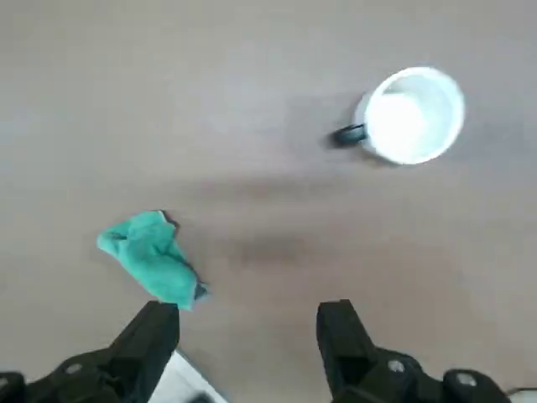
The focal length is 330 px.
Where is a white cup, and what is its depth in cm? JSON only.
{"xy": [409, 119], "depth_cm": 39.3}
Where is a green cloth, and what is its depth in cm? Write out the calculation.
Pixel: (143, 243)
Endpoints: (122, 222), (198, 289)
Span in pixels = sqrt((198 - 122)^2 + (289 - 222)^2) = 101 px
Actual span: about 13.4 cm
Distance = focal length * actual span / span in pixels = 330 * 13.4 / 101 = 43.8 cm
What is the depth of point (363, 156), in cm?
41.7
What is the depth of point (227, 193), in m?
0.43
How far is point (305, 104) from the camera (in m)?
0.40
